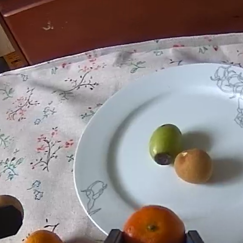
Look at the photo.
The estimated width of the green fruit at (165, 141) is 0.026 m.
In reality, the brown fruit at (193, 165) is 0.030 m wide.
